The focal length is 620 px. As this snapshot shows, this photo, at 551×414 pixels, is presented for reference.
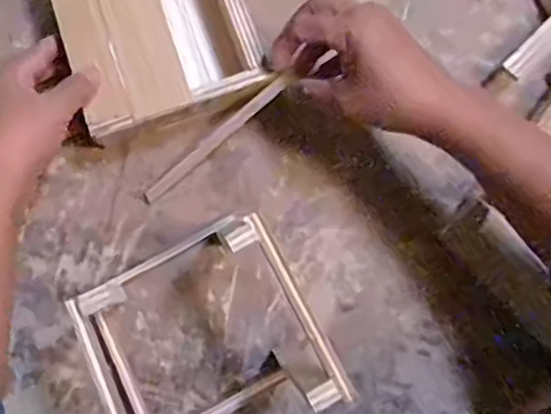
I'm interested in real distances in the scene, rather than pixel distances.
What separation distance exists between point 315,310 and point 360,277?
0.044 m

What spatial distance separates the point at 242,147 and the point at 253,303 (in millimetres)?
121

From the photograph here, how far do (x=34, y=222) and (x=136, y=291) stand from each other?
9.6 cm

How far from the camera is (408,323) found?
51.8 centimetres

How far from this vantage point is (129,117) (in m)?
0.439

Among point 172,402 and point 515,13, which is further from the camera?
point 515,13

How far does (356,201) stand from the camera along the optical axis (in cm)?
51.7

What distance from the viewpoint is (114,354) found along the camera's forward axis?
46.9 centimetres

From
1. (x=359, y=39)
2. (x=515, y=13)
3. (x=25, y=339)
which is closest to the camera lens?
(x=359, y=39)

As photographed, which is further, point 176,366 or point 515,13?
point 515,13

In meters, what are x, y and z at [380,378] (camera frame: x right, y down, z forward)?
(0.076, 0.126, 0.514)

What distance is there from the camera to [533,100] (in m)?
0.530

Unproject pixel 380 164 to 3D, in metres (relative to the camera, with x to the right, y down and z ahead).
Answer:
(0.082, -0.037, 0.520)

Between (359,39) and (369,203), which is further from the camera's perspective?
(369,203)

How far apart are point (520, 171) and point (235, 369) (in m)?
0.250

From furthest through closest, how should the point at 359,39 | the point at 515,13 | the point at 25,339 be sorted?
1. the point at 515,13
2. the point at 25,339
3. the point at 359,39

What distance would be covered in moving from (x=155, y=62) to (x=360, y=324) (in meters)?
0.256

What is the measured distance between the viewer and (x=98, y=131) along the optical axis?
43.5cm

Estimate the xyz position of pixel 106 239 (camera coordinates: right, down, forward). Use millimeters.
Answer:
(-134, 25, 484)

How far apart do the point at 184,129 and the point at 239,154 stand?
0.049m

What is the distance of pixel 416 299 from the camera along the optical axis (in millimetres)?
519

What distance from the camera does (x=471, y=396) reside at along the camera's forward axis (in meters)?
0.518

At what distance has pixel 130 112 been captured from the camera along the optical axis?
43.9 centimetres
